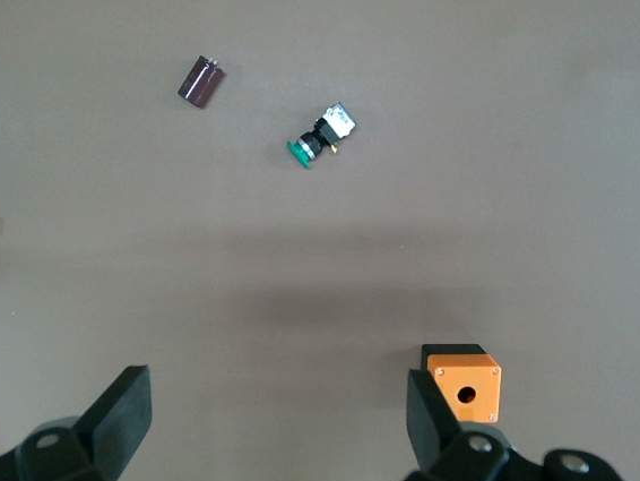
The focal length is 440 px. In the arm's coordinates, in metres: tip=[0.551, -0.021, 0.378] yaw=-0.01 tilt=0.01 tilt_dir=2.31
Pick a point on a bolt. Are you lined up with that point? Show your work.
Bolt: pixel (571, 461)
Where the gripper would land: (301, 233)
Error right in the image ~ 0.068 m
Error up in the image ~ 0.014 m (measured parallel to the ground, though from here the point appears below the landing spot)
Image right, in the arm's axes = (cos(yaw), sin(yaw)) = (cos(-0.01), sin(-0.01)) = (1.000, -0.010)
Image up, in the arm's axes = (-sin(yaw), cos(yaw)) = (0.010, 1.000)
Move = error right * image right + error up * image up = 0.068 * (1.000, -0.010) + 0.014 * (0.010, 1.000) = (0.068, 0.013) m
Goal = tip + move = (0.551, -0.021) + (0.068, 0.013) = (0.619, -0.008) m
Length of the move = sqrt(0.068**2 + 0.013**2) = 0.069 m
Lined up (within 0.02 m)? 0.069 >= 0.02, so no
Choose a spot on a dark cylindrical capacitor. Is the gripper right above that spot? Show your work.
Dark cylindrical capacitor: pixel (204, 76)
Where the gripper would land: (301, 233)
Error right in the image ~ -0.107 m
Error up in the image ~ 0.184 m
Image right, in the arm's axes = (cos(yaw), sin(yaw)) = (cos(-0.01), sin(-0.01)) = (1.000, -0.010)
Image up, in the arm's axes = (-sin(yaw), cos(yaw)) = (0.010, 1.000)
Move = error right * image right + error up * image up = -0.107 * (1.000, -0.010) + 0.184 * (0.010, 1.000) = (-0.105, 0.185) m
Goal = tip + move = (0.551, -0.021) + (-0.105, 0.185) = (0.446, 0.164) m
Length of the move = sqrt((-0.105)**2 + 0.185**2) = 0.213 m
Lined up (within 0.02 m)? 0.213 >= 0.02, so no
